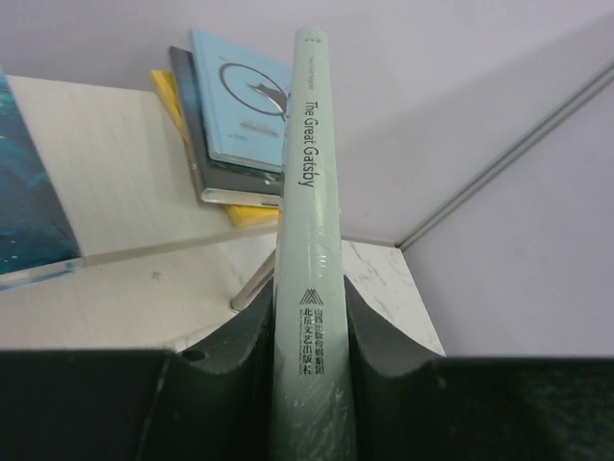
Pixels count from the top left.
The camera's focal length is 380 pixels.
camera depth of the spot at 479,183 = 97.8 cm
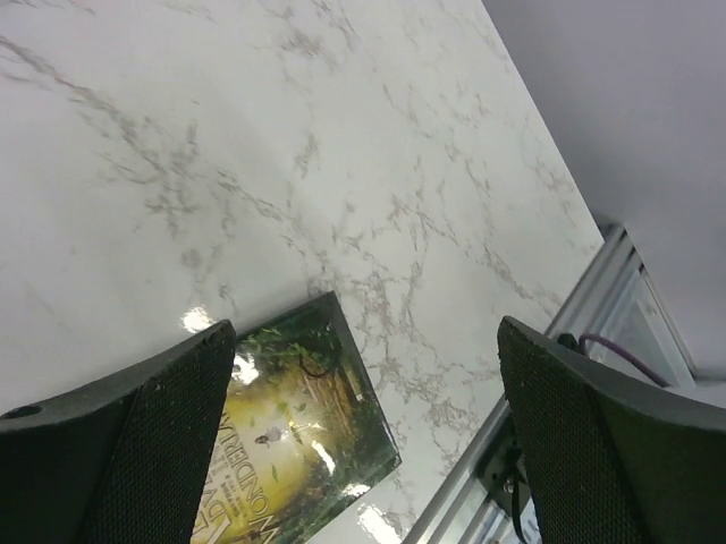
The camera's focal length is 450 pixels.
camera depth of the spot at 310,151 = 35.6 cm
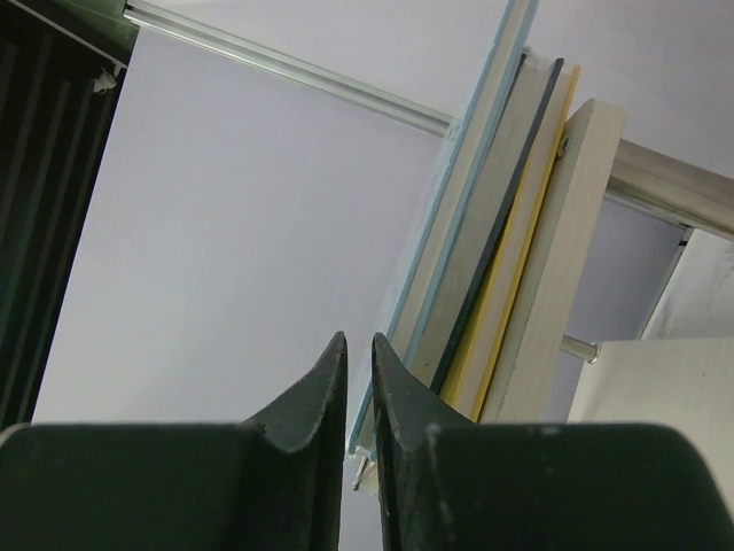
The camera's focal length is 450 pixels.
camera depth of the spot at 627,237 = 72.6 cm
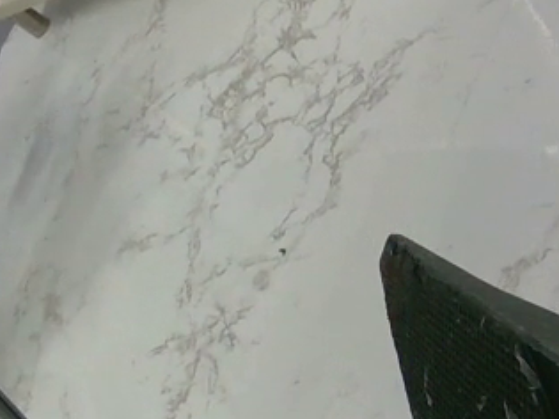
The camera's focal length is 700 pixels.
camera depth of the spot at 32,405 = 51.1 cm
